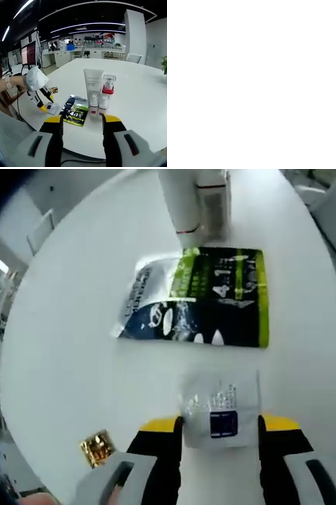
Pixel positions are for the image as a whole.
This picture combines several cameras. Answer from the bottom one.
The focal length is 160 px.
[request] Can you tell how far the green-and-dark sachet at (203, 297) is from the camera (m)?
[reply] 0.15 meters.
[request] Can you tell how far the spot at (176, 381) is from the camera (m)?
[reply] 0.14 meters.
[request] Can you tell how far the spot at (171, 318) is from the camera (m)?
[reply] 0.16 meters.
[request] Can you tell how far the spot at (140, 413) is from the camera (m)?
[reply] 0.15 meters.
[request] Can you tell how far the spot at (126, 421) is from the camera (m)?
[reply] 0.15 meters.
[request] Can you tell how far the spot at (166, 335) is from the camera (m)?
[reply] 0.15 meters.
